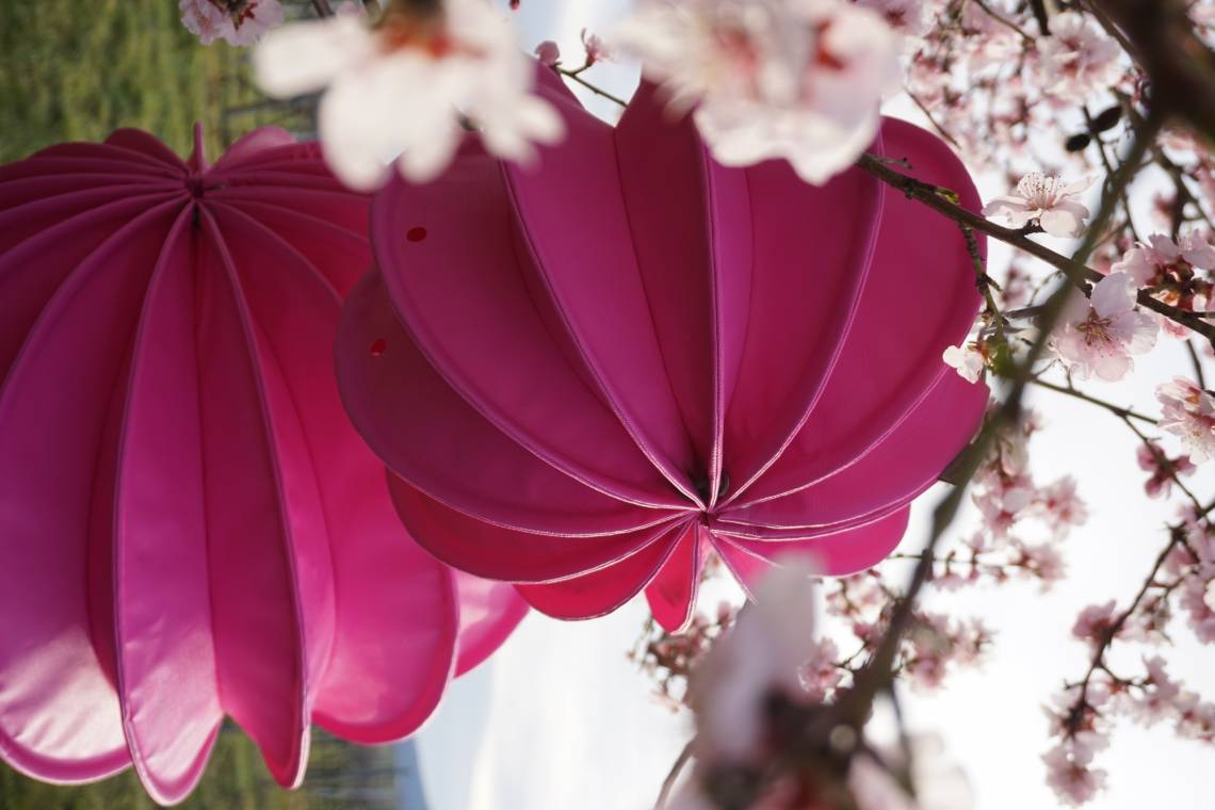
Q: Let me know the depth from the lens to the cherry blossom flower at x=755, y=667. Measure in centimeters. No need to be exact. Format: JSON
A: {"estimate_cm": 17}
